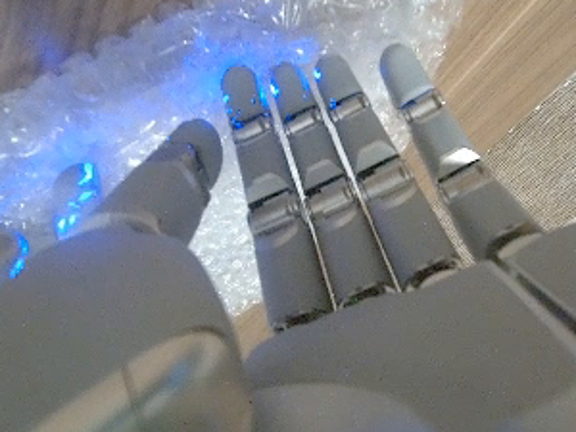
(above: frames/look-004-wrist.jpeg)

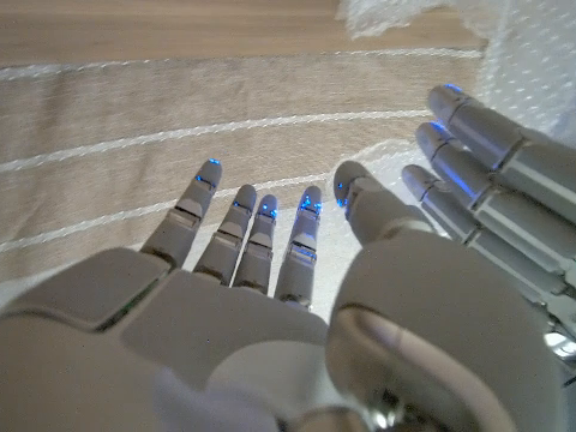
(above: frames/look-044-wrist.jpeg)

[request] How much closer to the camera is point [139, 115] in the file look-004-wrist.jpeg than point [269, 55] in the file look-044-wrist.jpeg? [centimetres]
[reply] 31.0 centimetres.
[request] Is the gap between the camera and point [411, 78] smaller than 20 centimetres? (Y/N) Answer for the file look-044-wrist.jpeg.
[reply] N.
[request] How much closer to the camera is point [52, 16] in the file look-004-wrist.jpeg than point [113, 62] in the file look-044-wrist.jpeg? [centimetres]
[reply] 25.6 centimetres.
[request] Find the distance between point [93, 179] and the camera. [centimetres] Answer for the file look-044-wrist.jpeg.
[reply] 40.5 centimetres.
